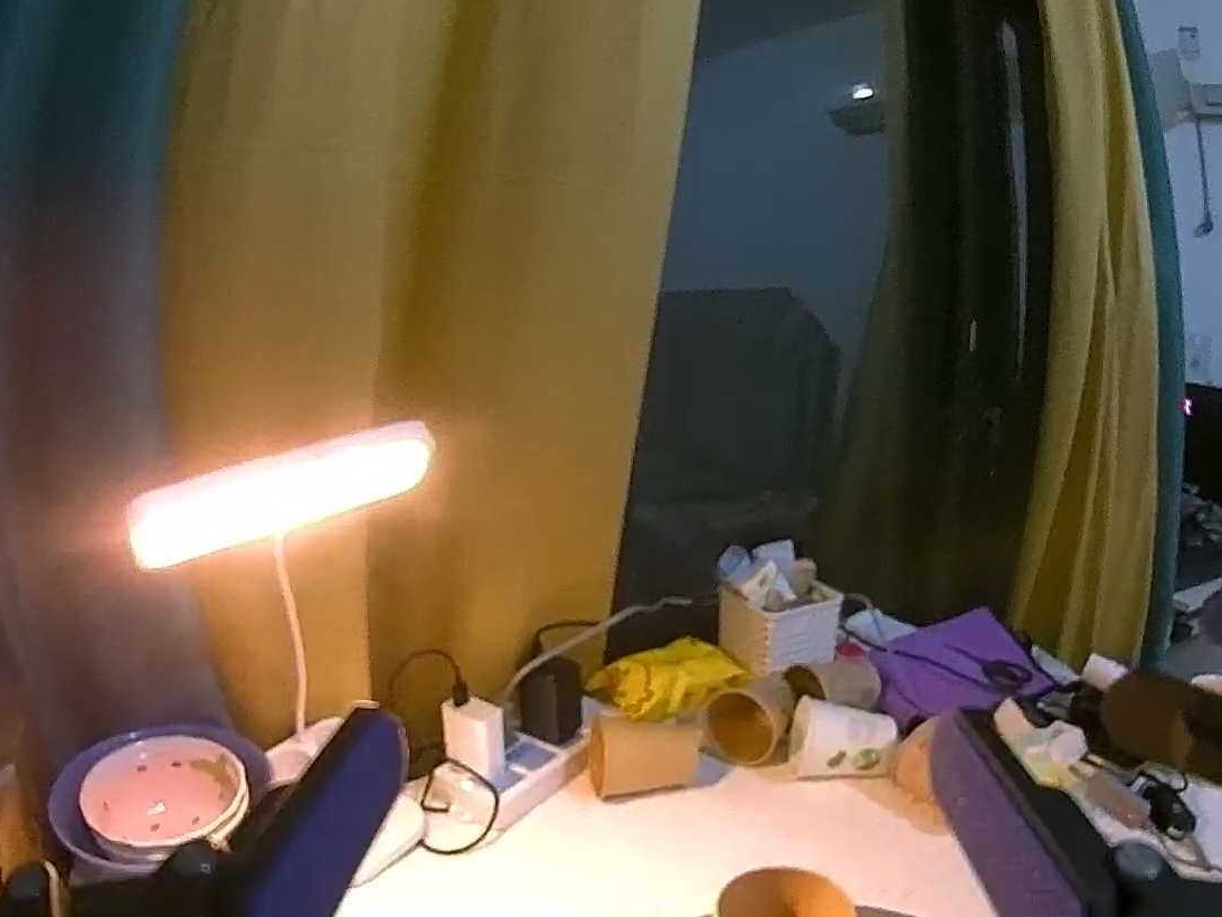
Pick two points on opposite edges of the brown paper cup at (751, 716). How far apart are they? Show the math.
Real size ≈ 7.2 cm
Opposite edges: (742, 686), (767, 763)
Size in pixels = sqrt((767 - 742)^2 + (763 - 686)^2) = 81 px
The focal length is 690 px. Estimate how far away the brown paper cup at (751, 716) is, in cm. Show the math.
Distance = focal length * real size / size in pixels = 690 * 7.2 / 81 = 61.3 cm
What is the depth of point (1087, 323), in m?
0.99
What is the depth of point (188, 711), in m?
0.39
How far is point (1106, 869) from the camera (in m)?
0.07
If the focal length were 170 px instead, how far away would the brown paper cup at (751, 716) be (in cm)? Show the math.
Distance = focal length * real size / size in pixels = 170 * 7.2 / 81 = 15.1 cm
